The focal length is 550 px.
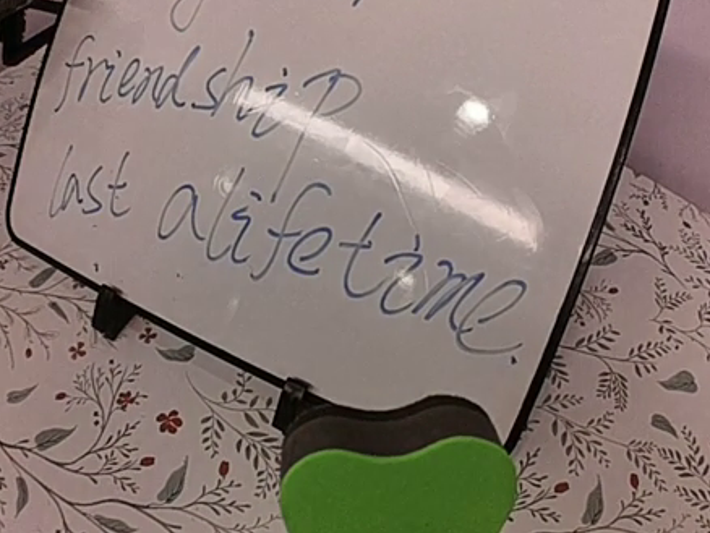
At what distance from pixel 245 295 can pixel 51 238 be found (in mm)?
180

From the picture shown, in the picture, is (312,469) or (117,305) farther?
(117,305)

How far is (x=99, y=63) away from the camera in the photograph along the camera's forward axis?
353 mm

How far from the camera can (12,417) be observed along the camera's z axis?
320 mm

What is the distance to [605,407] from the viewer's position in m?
0.33

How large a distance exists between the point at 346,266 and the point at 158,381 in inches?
5.99

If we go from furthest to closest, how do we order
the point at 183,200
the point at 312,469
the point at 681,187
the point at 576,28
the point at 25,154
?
the point at 681,187 > the point at 25,154 > the point at 183,200 > the point at 576,28 > the point at 312,469

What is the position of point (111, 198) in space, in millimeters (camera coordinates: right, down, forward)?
(-167, -47, 352)

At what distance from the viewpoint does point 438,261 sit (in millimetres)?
279

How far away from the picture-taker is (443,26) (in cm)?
27.0

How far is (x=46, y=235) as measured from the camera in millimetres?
377

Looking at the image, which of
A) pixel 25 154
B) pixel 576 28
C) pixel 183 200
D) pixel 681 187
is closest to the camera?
pixel 576 28

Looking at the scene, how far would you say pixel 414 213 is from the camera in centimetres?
28.2

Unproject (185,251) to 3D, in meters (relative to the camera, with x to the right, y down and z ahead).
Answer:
(-0.105, -0.009, 0.331)

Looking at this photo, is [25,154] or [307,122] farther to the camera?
[25,154]

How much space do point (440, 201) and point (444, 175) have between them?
0.044ft

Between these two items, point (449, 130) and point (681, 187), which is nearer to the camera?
point (449, 130)

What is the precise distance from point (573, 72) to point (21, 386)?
1.303ft

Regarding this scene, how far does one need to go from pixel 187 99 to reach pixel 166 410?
7.69 inches

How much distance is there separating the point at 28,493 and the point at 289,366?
0.19 meters

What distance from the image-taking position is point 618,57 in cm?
24.1

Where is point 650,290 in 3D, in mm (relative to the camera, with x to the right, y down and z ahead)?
(230, 18, 388)

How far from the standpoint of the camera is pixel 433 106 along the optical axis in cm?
27.5
